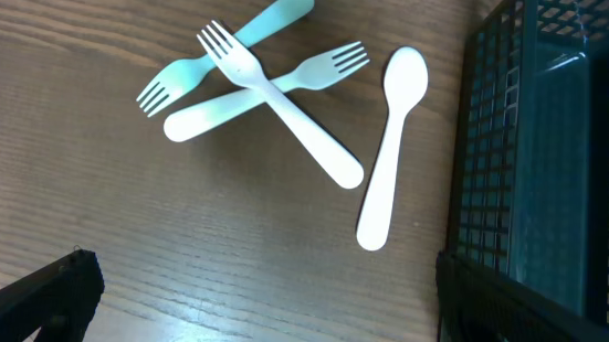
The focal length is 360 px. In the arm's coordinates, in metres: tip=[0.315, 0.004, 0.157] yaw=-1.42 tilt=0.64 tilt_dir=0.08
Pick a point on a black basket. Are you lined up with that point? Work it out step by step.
Black basket: pixel (516, 163)
Spot straight below the gripper: (250, 232)
Offset right in the image ≈ 0.139 m
Offset up in the image ≈ 0.041 m
Image right, in the arm's axes = (cos(yaw), sin(yaw)) = (cos(-1.42), sin(-1.42)) = (0.150, -0.989)
Image up, in the arm's axes = (-sin(yaw), cos(yaw)) = (0.989, 0.150)
Move = offset right * image right + offset up * image up = 0.139 * (0.150, -0.989) + 0.041 * (0.989, 0.150) = (0.061, -0.131) m
New position = tip + move = (0.315, 0.004) + (0.061, -0.131) = (0.376, -0.127) m
Distance to move = sqrt(0.061^2 + (-0.131)^2) = 0.145 m
Lined up (within 0.02 m)? 0.145 >= 0.02, so no
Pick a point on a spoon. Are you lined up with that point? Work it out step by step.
Spoon: pixel (408, 73)
Spot straight below the gripper: (250, 232)
Offset right in the image ≈ 0.123 m
Offset up in the image ≈ 0.122 m
Image right, in the arm's axes = (cos(yaw), sin(yaw)) = (cos(-1.42), sin(-1.42)) = (0.150, -0.989)
Image up, in the arm's axes = (-sin(yaw), cos(yaw)) = (0.989, 0.150)
Move = offset right * image right + offset up * image up = 0.123 * (0.150, -0.989) + 0.122 * (0.989, 0.150) = (0.139, -0.103) m
New position = tip + move = (0.315, 0.004) + (0.139, -0.103) = (0.454, -0.099) m
Distance to move = sqrt(0.139^2 + (-0.103)^2) = 0.173 m
Lined up (within 0.02 m)? 0.173 >= 0.02, so no
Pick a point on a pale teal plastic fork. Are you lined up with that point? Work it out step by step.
Pale teal plastic fork: pixel (181, 75)
Spot straight below the gripper: (250, 232)
Offset right in the image ≈ -0.052 m
Offset up in the image ≈ 0.114 m
Image right, in the arm's axes = (cos(yaw), sin(yaw)) = (cos(-1.42), sin(-1.42)) = (0.150, -0.989)
Image up, in the arm's axes = (-sin(yaw), cos(yaw)) = (0.989, 0.150)
Move = offset right * image right + offset up * image up = -0.052 * (0.150, -0.989) + 0.114 * (0.989, 0.150) = (0.105, 0.069) m
New position = tip + move = (0.315, 0.004) + (0.105, 0.069) = (0.420, 0.073) m
Distance to move = sqrt(0.105^2 + 0.069^2) = 0.126 m
Lined up (within 0.02 m)? 0.126 >= 0.02, so no
